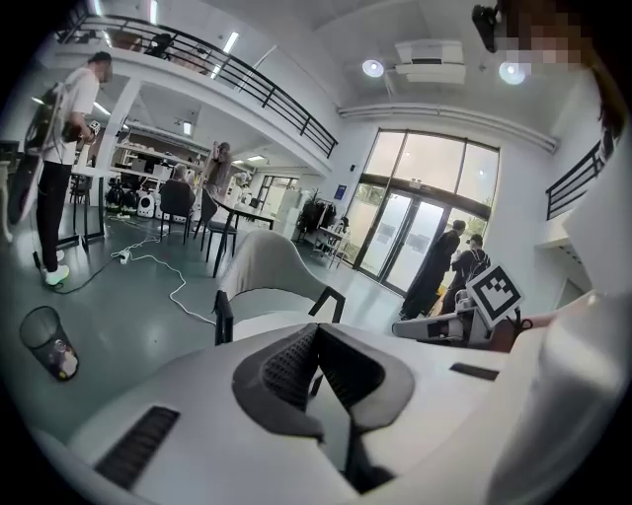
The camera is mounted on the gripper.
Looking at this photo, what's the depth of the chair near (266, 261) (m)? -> 0.650
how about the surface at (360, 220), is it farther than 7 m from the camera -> no
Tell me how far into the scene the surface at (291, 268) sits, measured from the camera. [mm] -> 716
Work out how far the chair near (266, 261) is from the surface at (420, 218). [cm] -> 382.2
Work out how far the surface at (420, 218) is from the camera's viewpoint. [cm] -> 314.6
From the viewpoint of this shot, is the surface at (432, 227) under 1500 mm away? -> no
